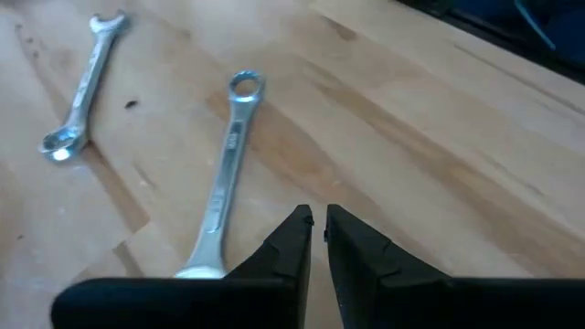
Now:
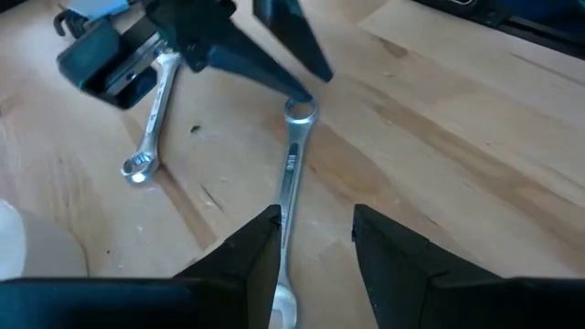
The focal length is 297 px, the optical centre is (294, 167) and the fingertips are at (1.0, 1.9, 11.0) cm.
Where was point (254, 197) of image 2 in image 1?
[191, 176]
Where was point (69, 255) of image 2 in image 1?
out of view
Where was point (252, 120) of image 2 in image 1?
[194, 97]
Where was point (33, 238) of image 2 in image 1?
out of view
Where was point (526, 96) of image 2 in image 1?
[464, 84]
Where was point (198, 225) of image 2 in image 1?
[130, 206]
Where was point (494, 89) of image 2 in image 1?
[436, 76]
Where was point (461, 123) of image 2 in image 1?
[403, 107]
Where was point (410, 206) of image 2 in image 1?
[350, 186]
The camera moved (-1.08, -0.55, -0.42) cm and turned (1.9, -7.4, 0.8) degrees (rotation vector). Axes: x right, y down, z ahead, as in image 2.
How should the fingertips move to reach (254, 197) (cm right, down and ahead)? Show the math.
Match in image 1: (191, 176)
Lens distortion: small
With the camera's turn undone = (191, 176) rotated by (-1.9, 7.4, -0.8) degrees = (232, 187)
Disparity in x = 232 - 254 = -22 px
Pixels from centre = 232 - 294 = -62 px
Depth = (focal length × move right - pixels from centre × move ahead) / disparity = (297 × (-1.08) - (-62) × (-0.42)) / (-22) = (-320.76 - 26.04) / (-22) = -346.8 / (-22) = 15.8 cm
Right of the camera = (x - centre x) × depth / focal length = (254 - 294) × 15.8 / 297 = -2.1 cm
Down from the camera = (y - centre y) × depth / focal length = (197 - 167) × 15.8 / 297 = 1.6 cm
Offset = (right, down, depth) - fingertips = (-2.1, 1.6, 15.8) - (1.0, 1.9, 11.0) = (-3.1, -0.3, 4.8) cm
Would the fingertips close on that exact spot? no
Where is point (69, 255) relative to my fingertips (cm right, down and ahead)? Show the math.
Match in image 1: out of view, so can't triangulate
Depth by eye ≈ 15.0 cm
Right of the camera = (x - centre x) × depth / focal length = (69 - 294) × 15.0 / 297 = -11.4 cm
Down from the camera = (y - centre y) × depth / focal length = (255 - 167) × 15.0 / 297 = 4.4 cm
Offset = (right, down, depth) - fingertips = (-11.4, 4.4, 15.0) - (1.0, 1.9, 11.0) = (-12.4, 2.5, 4.0) cm
Would the fingertips close on that exact spot? no
